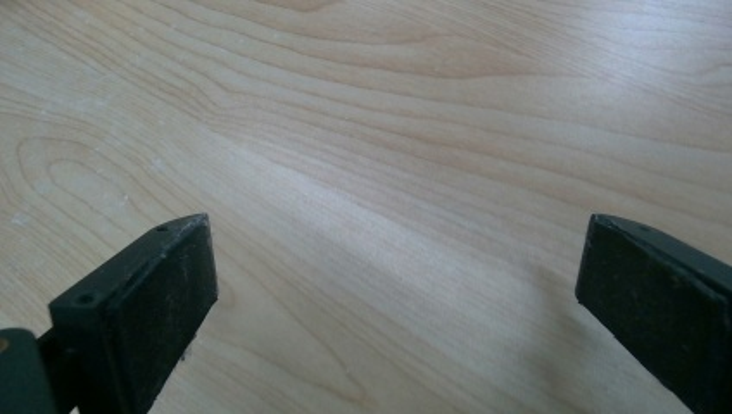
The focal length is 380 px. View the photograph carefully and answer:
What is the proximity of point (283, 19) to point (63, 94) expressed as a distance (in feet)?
0.345

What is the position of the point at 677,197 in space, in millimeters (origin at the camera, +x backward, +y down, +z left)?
(-112, -3, -94)

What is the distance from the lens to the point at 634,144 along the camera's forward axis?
12.2cm

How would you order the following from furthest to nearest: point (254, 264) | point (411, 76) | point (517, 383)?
point (411, 76) > point (254, 264) > point (517, 383)

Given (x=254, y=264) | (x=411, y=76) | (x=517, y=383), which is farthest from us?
(x=411, y=76)

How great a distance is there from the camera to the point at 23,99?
170 millimetres

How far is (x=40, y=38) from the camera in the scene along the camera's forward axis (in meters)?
0.189

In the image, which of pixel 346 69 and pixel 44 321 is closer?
pixel 44 321

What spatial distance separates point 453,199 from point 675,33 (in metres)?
0.109

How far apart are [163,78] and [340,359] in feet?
0.466

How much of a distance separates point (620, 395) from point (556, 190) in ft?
0.191

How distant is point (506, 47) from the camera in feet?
0.481

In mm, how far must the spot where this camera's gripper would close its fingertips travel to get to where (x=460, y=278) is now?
24

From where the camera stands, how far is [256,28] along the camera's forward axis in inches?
6.73

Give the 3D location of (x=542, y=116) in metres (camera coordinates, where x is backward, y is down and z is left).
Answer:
(-0.131, -0.032, -0.062)

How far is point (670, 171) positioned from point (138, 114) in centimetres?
19.6

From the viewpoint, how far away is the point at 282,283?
0.116m

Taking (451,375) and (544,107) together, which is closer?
(451,375)

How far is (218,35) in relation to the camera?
172 millimetres

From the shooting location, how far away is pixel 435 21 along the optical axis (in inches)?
6.24

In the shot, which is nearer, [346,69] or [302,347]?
[302,347]

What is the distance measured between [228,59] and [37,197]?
93 mm

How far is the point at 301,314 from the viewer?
0.365ft

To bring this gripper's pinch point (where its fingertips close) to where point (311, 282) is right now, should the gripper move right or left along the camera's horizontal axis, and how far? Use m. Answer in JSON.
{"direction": "left", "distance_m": 0.025}

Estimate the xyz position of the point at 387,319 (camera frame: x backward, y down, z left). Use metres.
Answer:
(-0.107, 0.032, -0.006)

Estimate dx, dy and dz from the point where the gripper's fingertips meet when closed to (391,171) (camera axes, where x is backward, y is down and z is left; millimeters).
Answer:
(-16, -19, 0)

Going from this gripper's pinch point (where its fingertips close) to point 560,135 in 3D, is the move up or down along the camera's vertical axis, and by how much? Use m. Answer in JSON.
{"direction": "up", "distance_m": 0.031}
